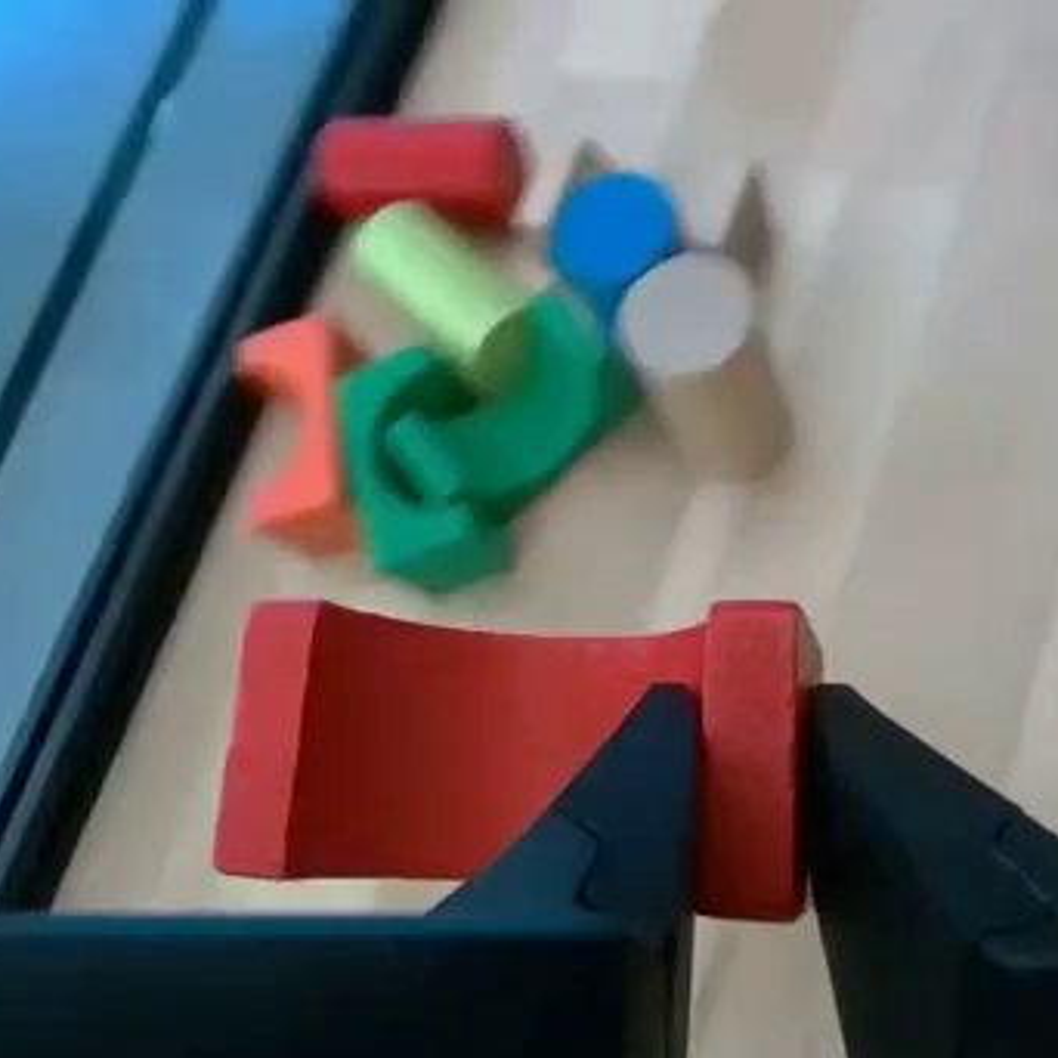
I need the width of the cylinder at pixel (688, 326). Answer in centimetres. 2.8
